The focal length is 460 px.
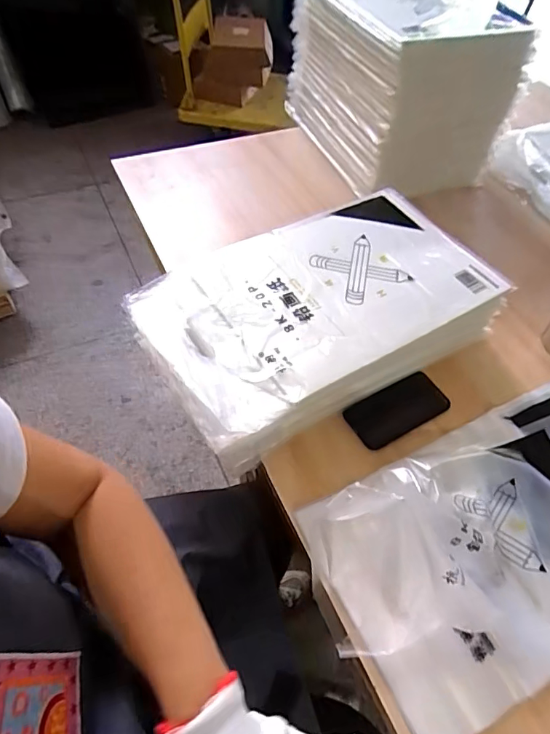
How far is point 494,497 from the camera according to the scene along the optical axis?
56.8 cm

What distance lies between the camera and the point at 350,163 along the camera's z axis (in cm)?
107.6

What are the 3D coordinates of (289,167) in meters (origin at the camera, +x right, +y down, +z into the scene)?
(0.037, -0.447, 1.112)

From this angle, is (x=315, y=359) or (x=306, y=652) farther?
(x=306, y=652)

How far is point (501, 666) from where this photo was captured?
1.525 feet

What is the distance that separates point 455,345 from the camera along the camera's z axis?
2.295 ft

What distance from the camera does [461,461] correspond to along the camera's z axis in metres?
0.583

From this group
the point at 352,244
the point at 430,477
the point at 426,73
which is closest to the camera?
the point at 430,477

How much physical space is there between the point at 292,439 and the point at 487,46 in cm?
73.6

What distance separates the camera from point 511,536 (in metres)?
0.546

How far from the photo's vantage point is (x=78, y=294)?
203.1cm

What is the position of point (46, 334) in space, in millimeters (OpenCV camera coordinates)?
(-893, -117, 1885)

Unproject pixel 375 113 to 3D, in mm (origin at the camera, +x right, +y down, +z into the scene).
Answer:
(191, -472, 924)

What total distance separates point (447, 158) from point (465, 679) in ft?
3.052

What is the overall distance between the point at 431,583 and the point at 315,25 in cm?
108.5

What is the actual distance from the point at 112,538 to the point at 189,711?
0.415 ft

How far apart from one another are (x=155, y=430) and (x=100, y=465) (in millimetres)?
1276

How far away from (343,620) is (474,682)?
15.5 cm

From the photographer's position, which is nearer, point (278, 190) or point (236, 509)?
point (236, 509)

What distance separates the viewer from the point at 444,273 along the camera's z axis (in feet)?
2.254

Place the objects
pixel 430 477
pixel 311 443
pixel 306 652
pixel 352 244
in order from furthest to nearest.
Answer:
pixel 306 652 > pixel 352 244 > pixel 311 443 > pixel 430 477

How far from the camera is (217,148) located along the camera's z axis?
1119 mm

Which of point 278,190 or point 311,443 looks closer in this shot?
point 311,443
